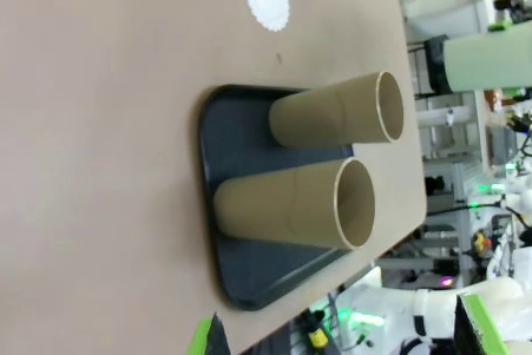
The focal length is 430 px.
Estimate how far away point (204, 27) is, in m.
0.463
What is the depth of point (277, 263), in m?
0.537
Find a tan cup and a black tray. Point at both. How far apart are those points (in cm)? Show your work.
Tan cup: at (320, 205), depth ~ 36.4 cm
Black tray: at (260, 270), depth ~ 50.6 cm
Gap in the image plane ~ 12.2 cm
Depth gap = 50.6 - 36.4 = 14.2 cm
Distance = sqrt(gap in the image plane**2 + depth gap**2) = sqrt(12.2**2 + 14.2**2) = 18.7 cm
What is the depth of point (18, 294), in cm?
25.8
